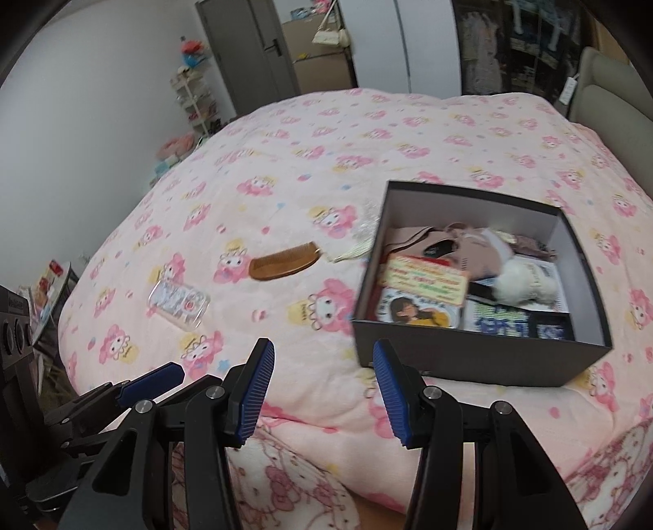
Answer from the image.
I need the length of the wooden comb.
Probably 125mm.
Find the real distance, not the image one, between the shelf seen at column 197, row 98 and the black box seen at column 481, row 355.
approx 2679mm
Range to the white fluffy toy?
About 226mm.
hey which is further back, the shelf or the pink cartoon blanket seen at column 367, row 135
I'd go with the shelf.
